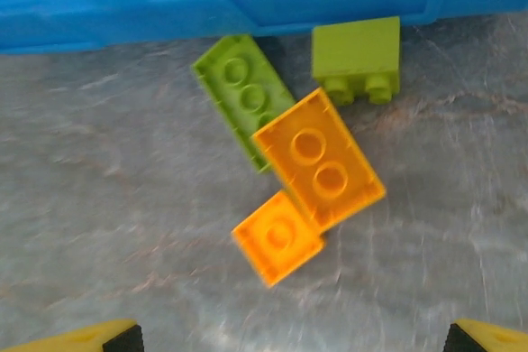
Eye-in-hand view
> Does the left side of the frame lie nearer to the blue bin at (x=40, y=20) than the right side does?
yes
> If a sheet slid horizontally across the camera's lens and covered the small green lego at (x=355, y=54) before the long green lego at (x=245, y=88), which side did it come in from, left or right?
right
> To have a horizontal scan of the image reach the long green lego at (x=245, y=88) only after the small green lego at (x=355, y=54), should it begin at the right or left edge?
right
